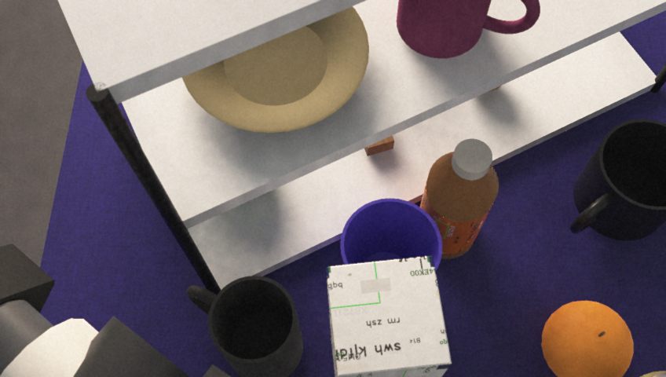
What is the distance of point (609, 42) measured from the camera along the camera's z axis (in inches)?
30.12

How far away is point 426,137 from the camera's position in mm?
719

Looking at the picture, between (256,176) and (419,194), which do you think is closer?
(256,176)

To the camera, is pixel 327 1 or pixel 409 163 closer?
pixel 327 1

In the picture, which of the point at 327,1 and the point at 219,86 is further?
the point at 219,86

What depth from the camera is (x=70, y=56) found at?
1451mm

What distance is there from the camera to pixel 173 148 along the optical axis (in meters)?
0.52

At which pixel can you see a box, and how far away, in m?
[387,320], 0.438 m

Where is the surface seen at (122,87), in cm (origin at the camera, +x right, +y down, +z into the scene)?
(-10.3, -4.9, 34.4)

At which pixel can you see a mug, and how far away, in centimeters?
(253, 326), 65.3 centimeters

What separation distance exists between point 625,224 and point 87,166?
0.53m

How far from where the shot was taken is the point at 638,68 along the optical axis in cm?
75.1

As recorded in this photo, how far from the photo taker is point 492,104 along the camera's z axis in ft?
2.41

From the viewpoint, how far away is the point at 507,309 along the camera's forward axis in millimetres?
661

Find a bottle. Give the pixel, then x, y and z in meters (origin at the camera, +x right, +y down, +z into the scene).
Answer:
(460,195), at (0.103, 0.005, 0.567)

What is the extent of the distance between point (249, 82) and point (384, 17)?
123 mm

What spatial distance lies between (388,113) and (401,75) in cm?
3.6

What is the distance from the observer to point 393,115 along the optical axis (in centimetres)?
53.0

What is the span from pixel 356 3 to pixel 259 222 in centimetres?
34.5

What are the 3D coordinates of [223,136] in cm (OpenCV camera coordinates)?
(-8.2, -3.9, 52.5)
